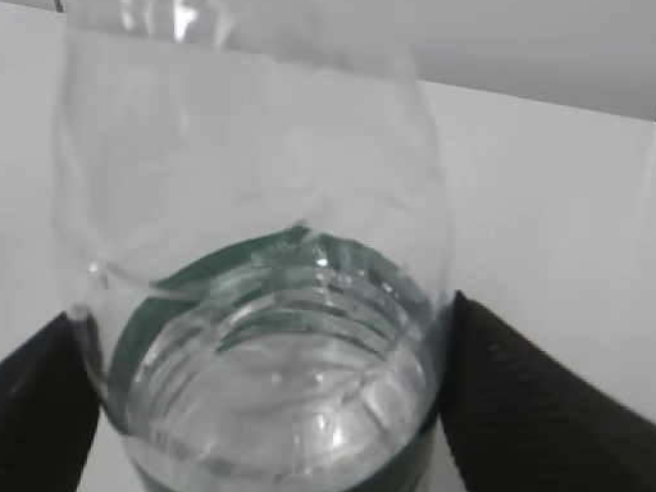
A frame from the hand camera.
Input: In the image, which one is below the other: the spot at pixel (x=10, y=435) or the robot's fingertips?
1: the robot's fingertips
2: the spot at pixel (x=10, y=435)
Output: 2
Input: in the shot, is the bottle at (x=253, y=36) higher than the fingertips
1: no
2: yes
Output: 2
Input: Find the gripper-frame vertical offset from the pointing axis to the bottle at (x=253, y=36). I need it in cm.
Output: up: 0.7 cm
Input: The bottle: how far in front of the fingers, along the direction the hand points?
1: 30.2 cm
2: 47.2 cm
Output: 1
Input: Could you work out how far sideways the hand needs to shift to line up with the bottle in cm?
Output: left: 0.4 cm
